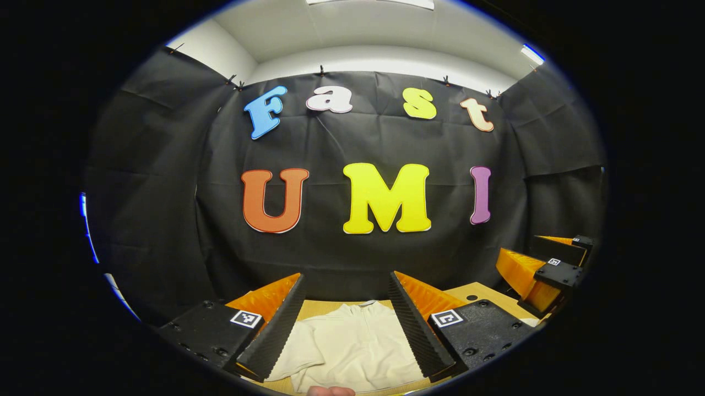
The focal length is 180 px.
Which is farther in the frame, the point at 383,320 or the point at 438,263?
the point at 438,263

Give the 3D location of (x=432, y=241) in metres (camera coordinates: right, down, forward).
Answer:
(0.314, 0.172, 0.609)

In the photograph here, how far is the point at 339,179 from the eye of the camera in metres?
0.637

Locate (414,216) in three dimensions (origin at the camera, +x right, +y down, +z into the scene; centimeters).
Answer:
(23.4, 6.1, 61.5)

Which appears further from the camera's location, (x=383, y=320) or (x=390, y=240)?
(x=390, y=240)

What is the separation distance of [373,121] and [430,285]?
2.655 ft

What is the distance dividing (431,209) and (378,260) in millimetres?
294

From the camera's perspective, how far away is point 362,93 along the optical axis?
0.667m

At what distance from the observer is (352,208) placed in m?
0.619

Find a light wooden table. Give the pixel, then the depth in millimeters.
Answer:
(330,308), 538 millimeters

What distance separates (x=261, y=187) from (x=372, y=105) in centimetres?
61.5

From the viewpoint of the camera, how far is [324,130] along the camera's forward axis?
0.655 metres

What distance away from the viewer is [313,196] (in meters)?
0.638

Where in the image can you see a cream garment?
[352,346]

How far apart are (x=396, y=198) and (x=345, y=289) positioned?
44.0cm

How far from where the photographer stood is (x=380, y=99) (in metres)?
0.662

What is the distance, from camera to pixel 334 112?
2.162 ft

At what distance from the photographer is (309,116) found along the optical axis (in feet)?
2.170
